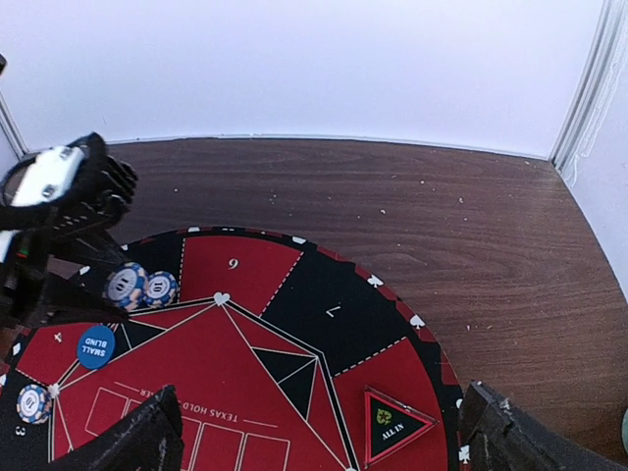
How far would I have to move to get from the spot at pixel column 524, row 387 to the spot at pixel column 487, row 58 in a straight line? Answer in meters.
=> approx. 0.445m
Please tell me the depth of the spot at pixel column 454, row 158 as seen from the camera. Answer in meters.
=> approx. 0.483m
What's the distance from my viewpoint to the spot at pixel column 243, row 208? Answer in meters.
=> approx. 0.406m
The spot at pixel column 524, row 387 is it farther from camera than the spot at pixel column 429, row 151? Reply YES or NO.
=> NO
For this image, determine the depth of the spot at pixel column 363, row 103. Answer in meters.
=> approx. 0.494m
